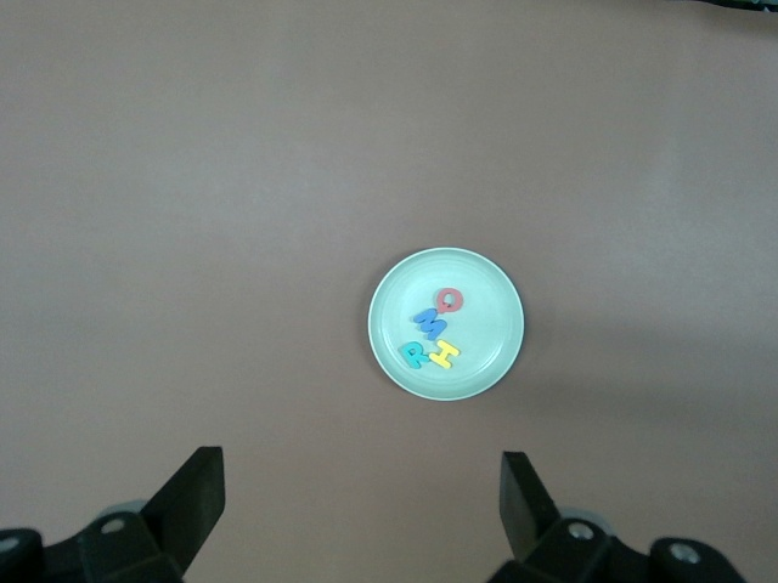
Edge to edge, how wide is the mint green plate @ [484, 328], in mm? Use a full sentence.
To fit around the mint green plate @ [484, 328], the fingers should spread 199 mm.
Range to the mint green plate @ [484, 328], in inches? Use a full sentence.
In camera coordinates, the mint green plate @ [484, 328] has a depth of 24.6 in.
